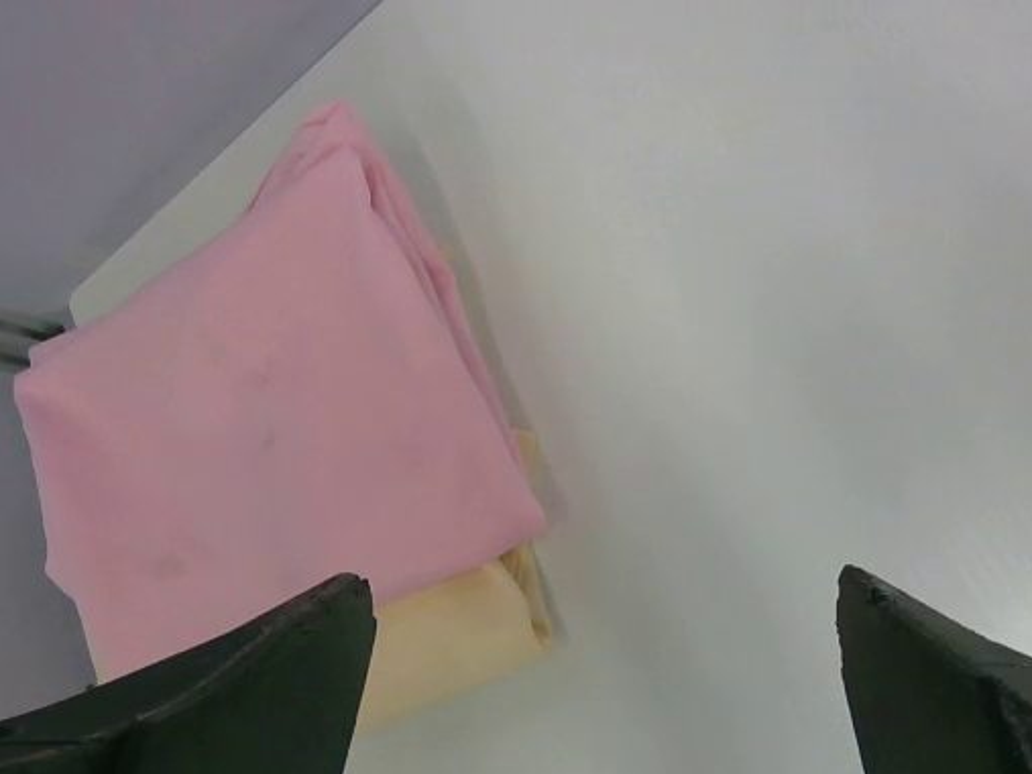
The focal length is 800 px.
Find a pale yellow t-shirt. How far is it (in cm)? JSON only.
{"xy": [452, 642], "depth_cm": 33.7}
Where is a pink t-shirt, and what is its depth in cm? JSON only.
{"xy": [261, 428], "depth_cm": 35.6}
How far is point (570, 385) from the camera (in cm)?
37.3
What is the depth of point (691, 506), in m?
0.346
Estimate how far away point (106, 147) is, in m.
0.458
